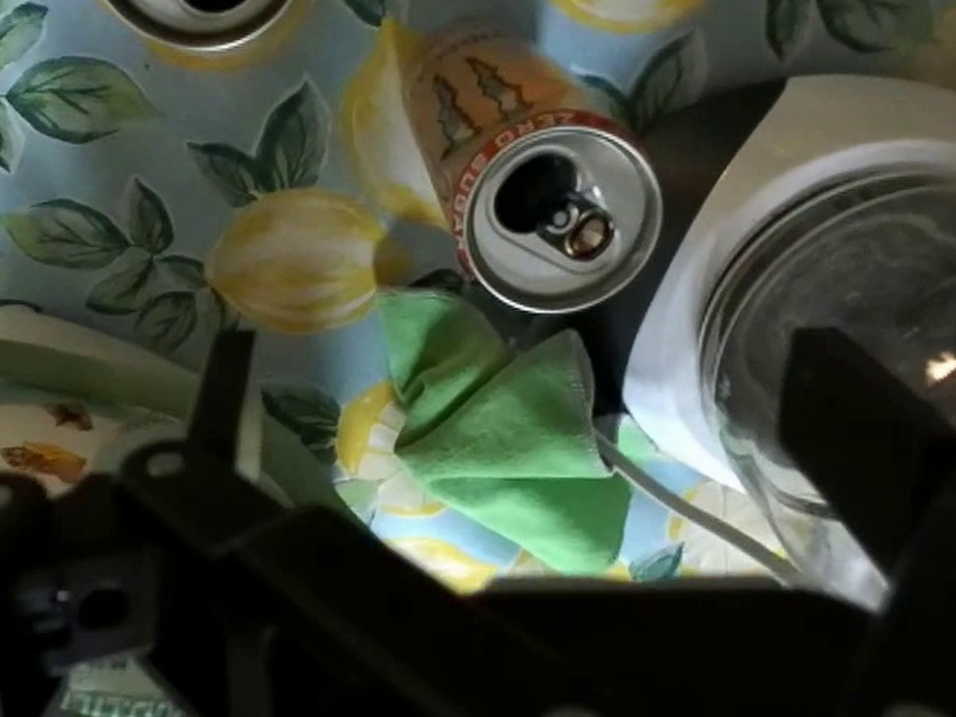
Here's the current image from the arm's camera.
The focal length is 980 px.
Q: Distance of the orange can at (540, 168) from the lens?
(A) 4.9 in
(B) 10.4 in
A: B
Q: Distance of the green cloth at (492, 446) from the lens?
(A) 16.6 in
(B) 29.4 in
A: A
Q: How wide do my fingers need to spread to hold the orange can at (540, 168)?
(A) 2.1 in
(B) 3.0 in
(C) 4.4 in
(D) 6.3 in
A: A
